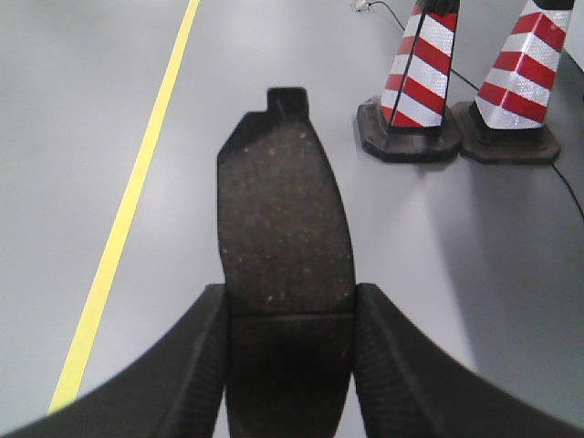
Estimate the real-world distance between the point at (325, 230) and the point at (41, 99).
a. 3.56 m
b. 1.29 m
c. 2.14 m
c. 2.14 m
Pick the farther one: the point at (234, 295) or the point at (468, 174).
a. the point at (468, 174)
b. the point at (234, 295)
a. the point at (468, 174)
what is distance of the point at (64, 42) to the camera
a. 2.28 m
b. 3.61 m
a. 2.28 m
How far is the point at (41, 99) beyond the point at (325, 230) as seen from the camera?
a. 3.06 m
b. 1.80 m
b. 1.80 m
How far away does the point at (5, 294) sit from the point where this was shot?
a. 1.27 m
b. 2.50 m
a. 1.27 m
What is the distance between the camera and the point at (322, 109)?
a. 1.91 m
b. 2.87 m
a. 1.91 m
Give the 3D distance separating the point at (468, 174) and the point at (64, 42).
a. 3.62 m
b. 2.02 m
b. 2.02 m
